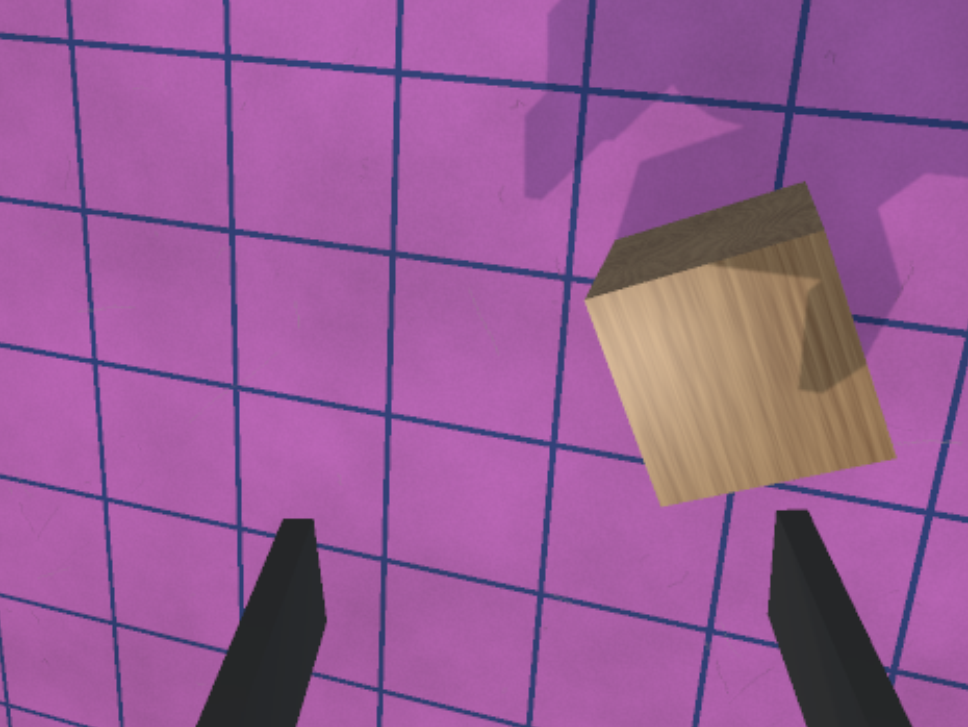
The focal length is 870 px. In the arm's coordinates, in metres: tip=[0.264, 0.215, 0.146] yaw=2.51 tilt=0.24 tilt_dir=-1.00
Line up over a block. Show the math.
Block: at (737, 351)
Where the gripper would land: (623, 332)
Error right in the picture ≈ 0.024 m
Error up in the picture ≈ 0.013 m (measured parallel to the ground, though from here the point appears below the landing spot)
Picture right, in the arm's axes = (cos(yaw), sin(yaw)) = (cos(2.51), sin(2.51)) = (-0.807, 0.590)
Picture up, in the arm's axes = (-sin(yaw), cos(yaw)) = (-0.590, -0.807)
Move = error right × picture right + error up × picture up = 0.024 × (-0.807, 0.590) + 0.013 × (-0.590, -0.807) = (-0.027, 0.004) m
New position = tip + move = (0.264, 0.215) + (-0.027, 0.004) = (0.237, 0.219) m
Length of the move = √((-0.027)² + 0.004²) = 0.027 m
Lined up before the move (within 0.02 m)? 0.027 ≥ 0.02, so no
